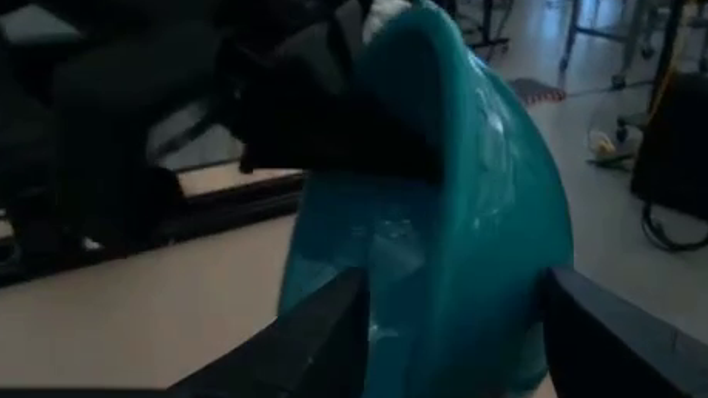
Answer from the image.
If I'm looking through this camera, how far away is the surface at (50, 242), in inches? 21.7 in.
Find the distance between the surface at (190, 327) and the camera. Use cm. 47.5 cm.
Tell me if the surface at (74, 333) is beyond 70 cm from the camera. No.
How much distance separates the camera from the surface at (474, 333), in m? 0.091 m.
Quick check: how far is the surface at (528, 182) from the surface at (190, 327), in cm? 43.3 cm.
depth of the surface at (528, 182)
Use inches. 4.1 in.
